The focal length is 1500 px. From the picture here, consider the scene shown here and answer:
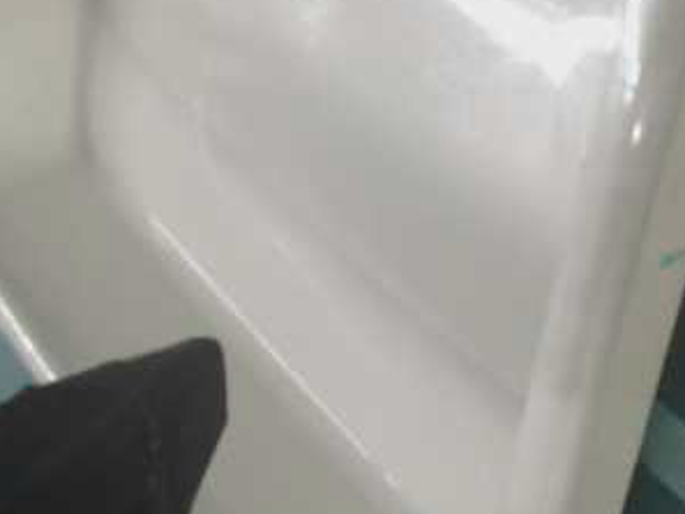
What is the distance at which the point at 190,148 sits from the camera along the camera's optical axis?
0.368 metres

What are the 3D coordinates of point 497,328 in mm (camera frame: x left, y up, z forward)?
(-27, -13, 263)

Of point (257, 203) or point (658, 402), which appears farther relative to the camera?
point (257, 203)

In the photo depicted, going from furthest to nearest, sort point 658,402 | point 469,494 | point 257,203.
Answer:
1. point 257,203
2. point 469,494
3. point 658,402

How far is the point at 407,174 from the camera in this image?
0.932 feet

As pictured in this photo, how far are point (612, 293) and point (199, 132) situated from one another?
0.653ft

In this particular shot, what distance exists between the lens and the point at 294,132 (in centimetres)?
32.1

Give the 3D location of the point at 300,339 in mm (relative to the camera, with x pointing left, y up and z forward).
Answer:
(9, -18, 327)

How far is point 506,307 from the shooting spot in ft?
0.854

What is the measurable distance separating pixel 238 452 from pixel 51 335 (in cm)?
6.5

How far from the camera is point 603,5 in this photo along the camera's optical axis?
0.231m

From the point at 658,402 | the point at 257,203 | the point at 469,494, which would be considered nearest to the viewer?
the point at 658,402

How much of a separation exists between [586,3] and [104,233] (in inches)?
7.82

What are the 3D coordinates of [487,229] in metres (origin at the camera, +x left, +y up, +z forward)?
(-0.026, 0.005, 0.263)

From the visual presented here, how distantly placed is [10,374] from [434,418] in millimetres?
276

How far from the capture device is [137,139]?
39.7 cm

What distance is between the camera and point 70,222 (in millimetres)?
410

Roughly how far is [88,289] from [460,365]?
0.139 meters

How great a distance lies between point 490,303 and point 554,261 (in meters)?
0.021

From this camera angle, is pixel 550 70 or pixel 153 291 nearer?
pixel 550 70

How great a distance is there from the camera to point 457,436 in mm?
276

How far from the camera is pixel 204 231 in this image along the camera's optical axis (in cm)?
36.6
